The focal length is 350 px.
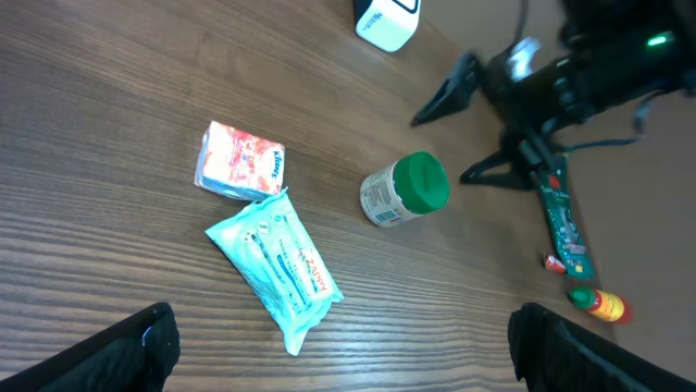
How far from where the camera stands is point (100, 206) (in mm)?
253

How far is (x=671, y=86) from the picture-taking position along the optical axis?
255 mm

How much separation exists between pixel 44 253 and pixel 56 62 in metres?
0.15

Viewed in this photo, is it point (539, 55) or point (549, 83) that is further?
point (539, 55)

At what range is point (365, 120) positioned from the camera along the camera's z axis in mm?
474

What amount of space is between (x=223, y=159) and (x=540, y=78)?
0.28m

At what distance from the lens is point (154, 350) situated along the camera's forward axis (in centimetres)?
8.5

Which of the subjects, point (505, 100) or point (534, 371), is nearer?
point (534, 371)

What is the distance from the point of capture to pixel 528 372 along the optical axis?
91 mm

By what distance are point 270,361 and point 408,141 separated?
1.147 feet

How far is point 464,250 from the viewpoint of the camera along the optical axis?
1.710 ft

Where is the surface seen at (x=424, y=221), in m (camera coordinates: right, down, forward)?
(0.103, 0.034, 0.483)

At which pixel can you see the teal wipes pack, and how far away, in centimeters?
(276, 267), 29.3 centimeters

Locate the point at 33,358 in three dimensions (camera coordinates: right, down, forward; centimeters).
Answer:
(-18.7, 9.6, 20.8)

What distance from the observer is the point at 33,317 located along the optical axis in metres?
0.21

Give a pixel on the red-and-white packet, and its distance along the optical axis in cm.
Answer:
(240,161), 30.5 cm

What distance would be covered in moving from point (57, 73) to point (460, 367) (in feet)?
1.65

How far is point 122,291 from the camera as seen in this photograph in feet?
0.81

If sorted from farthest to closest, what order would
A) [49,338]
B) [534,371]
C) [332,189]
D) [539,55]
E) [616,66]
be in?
[539,55] → [332,189] → [616,66] → [49,338] → [534,371]
